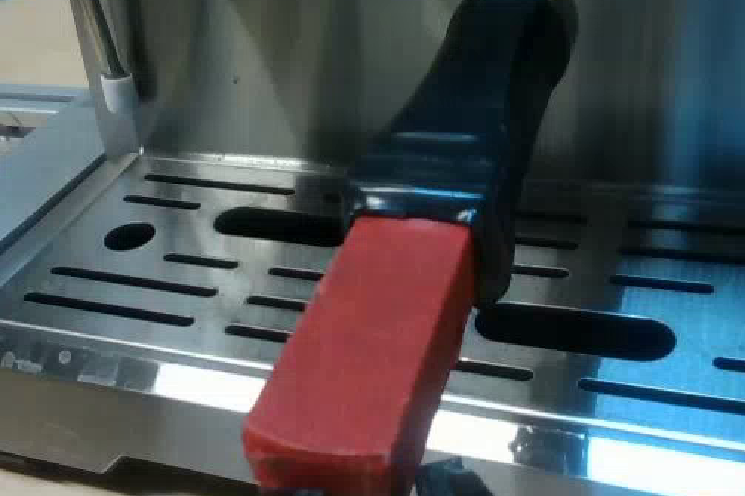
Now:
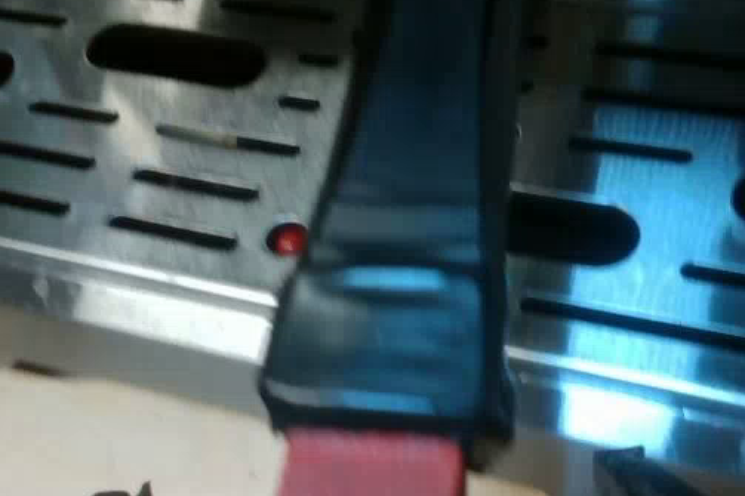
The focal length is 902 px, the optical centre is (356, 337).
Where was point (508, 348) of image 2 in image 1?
[569, 417]
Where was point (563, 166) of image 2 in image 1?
[606, 295]
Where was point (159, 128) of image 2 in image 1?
[271, 270]
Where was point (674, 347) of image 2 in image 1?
[714, 415]
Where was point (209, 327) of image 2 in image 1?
hidden
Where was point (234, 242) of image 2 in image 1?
hidden
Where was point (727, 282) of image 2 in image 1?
out of view
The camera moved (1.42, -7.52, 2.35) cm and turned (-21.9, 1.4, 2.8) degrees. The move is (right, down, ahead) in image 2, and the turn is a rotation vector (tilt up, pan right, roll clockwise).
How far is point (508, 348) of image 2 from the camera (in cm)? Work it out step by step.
In image 1: (569, 417)
Lens distortion: small
Without the rotation = (569, 417) rotated by (21.9, -1.4, -2.8) degrees = (549, 54)
Shift in y = 54 − 348 = -294 px
Pixels from centre = 54 − 337 = -283 px
Depth = (focal length × move down − pixels from centre × move ahead) / shift = (902 × (-7.52) − (-283) × 2.35) / (-294) = (-6783.04 − (-665.05)) / (-294) = -6117.99 / (-294) = 20.8 cm
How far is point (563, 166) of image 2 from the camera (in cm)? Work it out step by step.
In image 1: (606, 295)
Lens distortion: small
Without the rotation = (606, 295) rotated by (21.9, -1.4, -2.8) degrees = (594, -87)
Shift in y = -87 − 166 = -253 px
Pixels from centre = -87 − 337 = -424 px
Depth = (focal length × move down − pixels from centre × move ahead) / shift = (902 × (-7.52) − (-424) × 2.35) / (-253) = (-6783.04 − (-996.4)) / (-253) = -5786.64 / (-253) = 22.9 cm
